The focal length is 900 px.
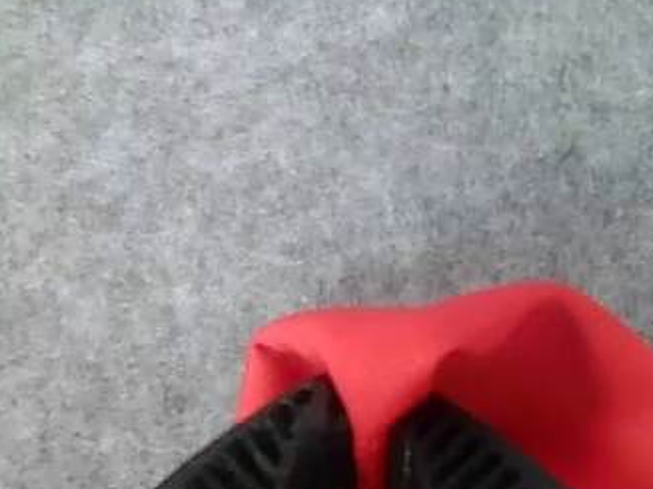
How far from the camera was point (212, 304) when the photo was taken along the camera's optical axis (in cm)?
15.6

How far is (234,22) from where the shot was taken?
16.4 centimetres

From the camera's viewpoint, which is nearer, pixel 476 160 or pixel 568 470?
pixel 568 470

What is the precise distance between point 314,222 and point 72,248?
4.4 centimetres

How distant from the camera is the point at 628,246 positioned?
0.460 feet

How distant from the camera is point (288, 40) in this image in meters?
0.160

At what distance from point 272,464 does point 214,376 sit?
42 mm

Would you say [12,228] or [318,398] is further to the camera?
[12,228]

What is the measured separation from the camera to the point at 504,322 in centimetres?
12.2

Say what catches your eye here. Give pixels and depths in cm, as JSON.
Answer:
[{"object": "red shirt", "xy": [568, 416], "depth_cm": 12.6}]

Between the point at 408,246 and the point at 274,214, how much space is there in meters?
0.024

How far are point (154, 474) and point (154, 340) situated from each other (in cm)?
2.2

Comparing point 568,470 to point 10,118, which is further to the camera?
point 10,118

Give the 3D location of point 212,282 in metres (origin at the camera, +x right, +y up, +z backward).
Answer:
(-0.019, -0.007, -0.156)

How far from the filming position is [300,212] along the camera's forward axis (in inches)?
6.08

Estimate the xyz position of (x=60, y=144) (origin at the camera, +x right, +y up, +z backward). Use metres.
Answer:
(-0.047, 0.018, -0.169)

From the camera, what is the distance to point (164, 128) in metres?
0.164

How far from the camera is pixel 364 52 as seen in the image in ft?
0.513
